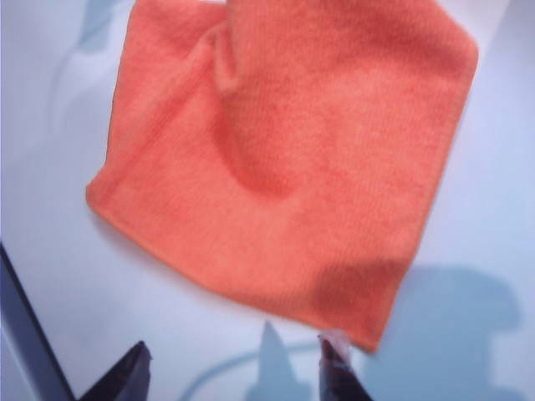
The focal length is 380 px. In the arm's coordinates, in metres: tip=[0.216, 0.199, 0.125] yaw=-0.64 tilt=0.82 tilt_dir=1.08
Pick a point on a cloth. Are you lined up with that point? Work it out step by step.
Cloth: pixel (292, 150)
Going straight down, the gripper lands at: (283, 325)
Offset right in the picture ~ 0.006 m
Offset up in the picture ~ 0.078 m
Picture right, in the arm's axes = (cos(yaw), sin(yaw)) = (cos(-0.64), sin(-0.64)) = (0.802, -0.597)
Picture up, in the arm's axes = (-sin(yaw), cos(yaw)) = (0.597, 0.802)
Move = offset right * picture right + offset up * picture up = 0.006 * (0.802, -0.597) + 0.078 * (0.597, 0.802) = (0.051, 0.059) m
Goal = tip + move = (0.216, 0.199) + (0.051, 0.059) = (0.267, 0.258) m
Distance to move = sqrt(0.051**2 + 0.059**2) = 0.078 m
Lined up (within 0.02 m)? 0.078 >= 0.02, so no
